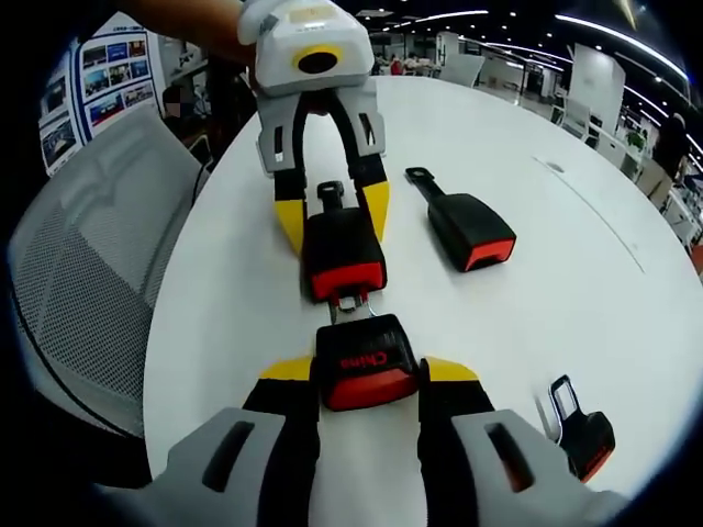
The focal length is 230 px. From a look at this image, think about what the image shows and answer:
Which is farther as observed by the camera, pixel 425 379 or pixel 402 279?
pixel 402 279

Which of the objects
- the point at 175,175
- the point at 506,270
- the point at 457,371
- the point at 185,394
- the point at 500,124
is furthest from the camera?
the point at 500,124

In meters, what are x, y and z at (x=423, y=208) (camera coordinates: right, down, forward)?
(0.064, -0.051, 0.224)

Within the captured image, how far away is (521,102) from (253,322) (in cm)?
577.8

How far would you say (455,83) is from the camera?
45.04 inches

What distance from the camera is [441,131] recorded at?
0.389m

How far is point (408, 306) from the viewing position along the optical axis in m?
0.155

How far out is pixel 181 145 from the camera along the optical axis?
0.288 m

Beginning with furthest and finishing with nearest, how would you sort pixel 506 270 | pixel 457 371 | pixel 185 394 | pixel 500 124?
pixel 500 124, pixel 506 270, pixel 185 394, pixel 457 371

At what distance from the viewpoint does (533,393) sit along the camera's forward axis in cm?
10.1

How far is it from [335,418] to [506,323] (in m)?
0.130

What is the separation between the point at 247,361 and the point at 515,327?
0.188 m

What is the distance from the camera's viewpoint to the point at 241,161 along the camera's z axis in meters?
0.350

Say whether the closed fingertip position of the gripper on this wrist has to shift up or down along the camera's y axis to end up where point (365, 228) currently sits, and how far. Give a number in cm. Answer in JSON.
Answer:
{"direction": "up", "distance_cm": 8.3}

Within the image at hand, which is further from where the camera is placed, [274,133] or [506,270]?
[506,270]

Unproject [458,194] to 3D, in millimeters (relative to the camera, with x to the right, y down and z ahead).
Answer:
(91, -59, 195)

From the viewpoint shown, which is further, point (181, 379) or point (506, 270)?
point (506, 270)

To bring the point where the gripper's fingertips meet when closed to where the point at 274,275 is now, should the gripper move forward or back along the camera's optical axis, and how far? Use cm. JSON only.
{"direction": "forward", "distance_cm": 5.4}

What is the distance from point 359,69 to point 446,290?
0.550ft

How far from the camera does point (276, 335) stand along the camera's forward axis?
5.72 inches

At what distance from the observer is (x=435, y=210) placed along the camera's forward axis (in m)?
0.191

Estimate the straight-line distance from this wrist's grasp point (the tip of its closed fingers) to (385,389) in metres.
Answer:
0.027

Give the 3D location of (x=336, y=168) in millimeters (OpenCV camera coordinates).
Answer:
(-30, -119, 290)

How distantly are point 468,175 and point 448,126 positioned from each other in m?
0.224

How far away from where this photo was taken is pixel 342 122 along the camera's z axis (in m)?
0.159

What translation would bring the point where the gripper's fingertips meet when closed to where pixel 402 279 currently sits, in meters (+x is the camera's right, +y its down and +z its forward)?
(0.028, -0.047, 0.044)

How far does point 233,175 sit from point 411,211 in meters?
0.283
